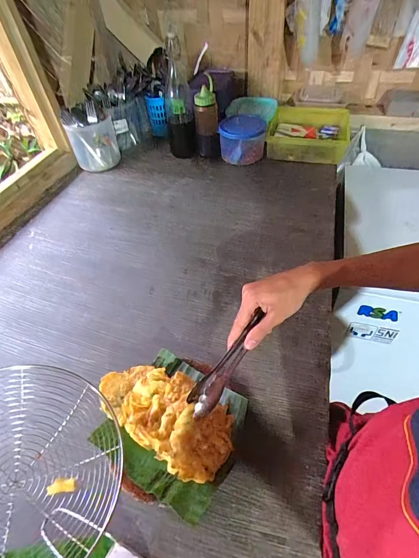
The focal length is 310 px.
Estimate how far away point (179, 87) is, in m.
0.850
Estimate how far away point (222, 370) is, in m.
0.413
